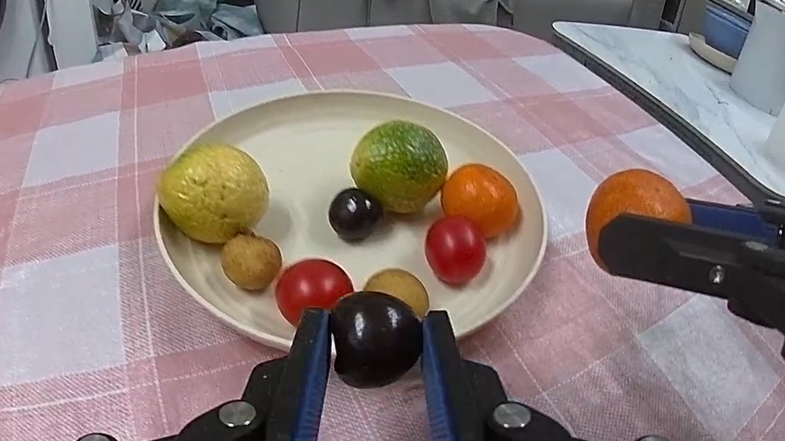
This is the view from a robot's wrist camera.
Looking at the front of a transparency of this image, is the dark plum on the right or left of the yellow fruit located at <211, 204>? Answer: right
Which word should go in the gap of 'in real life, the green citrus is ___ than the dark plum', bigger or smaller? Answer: bigger
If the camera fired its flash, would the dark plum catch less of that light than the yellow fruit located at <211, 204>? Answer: no
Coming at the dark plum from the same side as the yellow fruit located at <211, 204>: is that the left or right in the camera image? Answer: left
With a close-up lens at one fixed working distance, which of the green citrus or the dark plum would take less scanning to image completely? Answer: the dark plum
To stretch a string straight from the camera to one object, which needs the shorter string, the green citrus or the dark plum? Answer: the dark plum
